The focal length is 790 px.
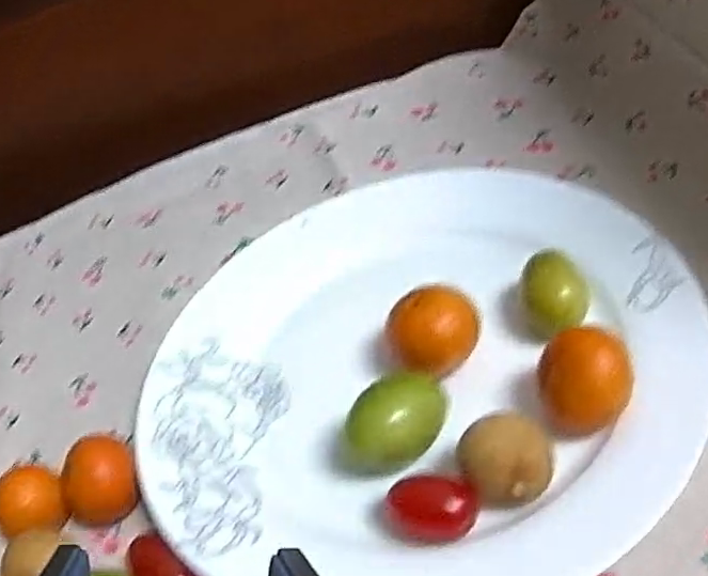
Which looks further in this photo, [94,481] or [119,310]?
[119,310]

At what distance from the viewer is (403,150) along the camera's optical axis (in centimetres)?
38.5

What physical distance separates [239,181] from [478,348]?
17.6cm

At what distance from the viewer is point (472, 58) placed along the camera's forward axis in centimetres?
41.7

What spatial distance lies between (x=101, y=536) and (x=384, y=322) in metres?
0.130

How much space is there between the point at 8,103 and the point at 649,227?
0.354 meters

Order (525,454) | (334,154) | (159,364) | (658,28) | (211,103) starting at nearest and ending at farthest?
(525,454) < (159,364) < (658,28) < (334,154) < (211,103)

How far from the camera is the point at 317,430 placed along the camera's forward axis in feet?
0.878

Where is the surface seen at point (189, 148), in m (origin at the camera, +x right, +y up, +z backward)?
(-0.096, 0.085, -0.467)

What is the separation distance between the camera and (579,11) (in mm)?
387

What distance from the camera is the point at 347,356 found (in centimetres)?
29.0

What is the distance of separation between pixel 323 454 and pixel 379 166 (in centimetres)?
16.8

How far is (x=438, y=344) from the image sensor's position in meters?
0.256

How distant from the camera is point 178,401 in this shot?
0.926 feet

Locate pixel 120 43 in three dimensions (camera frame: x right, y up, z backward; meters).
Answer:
(-0.125, 0.140, -0.418)

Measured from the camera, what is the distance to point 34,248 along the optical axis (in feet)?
1.335

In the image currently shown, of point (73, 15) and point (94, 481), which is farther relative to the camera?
point (73, 15)

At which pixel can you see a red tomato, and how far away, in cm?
(162, 572), 22.6 cm

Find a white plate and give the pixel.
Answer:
(654,516)
